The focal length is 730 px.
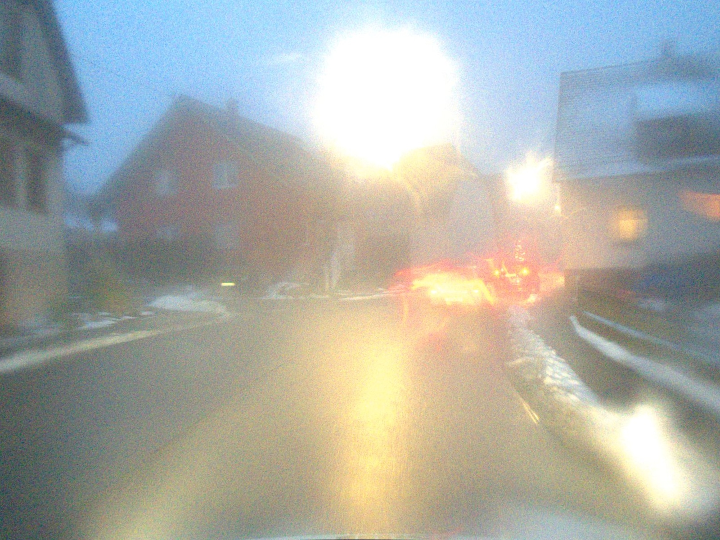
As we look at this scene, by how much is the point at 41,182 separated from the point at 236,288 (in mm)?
13132

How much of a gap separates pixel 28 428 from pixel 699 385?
708 cm

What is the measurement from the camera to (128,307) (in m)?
19.2

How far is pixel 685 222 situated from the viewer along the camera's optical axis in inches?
1024

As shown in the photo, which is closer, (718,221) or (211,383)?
(211,383)

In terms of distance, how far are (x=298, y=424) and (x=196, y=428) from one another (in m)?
0.98

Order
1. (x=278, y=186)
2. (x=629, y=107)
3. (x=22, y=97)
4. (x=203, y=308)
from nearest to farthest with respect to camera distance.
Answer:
(x=22, y=97) < (x=203, y=308) < (x=629, y=107) < (x=278, y=186)

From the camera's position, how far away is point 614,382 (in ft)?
30.6

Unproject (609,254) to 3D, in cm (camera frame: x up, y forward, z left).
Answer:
(55, 2700, -924)

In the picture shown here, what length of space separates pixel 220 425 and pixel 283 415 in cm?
74

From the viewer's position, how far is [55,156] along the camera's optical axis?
59.1ft

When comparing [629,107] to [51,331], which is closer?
[51,331]

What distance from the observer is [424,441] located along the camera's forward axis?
21.9 feet

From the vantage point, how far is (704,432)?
21.1ft

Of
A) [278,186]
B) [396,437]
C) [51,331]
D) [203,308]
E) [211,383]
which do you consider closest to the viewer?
[396,437]

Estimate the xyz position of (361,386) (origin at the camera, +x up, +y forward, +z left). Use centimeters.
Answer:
(-141, 927, -2)

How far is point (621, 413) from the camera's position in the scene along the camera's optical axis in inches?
255

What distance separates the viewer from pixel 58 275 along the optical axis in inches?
708

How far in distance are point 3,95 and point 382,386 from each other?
36.8 ft

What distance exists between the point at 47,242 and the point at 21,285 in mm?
1595

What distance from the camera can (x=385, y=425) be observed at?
7039 mm

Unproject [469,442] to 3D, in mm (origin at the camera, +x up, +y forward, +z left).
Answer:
(-1487, 6581, -989)

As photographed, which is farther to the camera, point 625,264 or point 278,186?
point 278,186
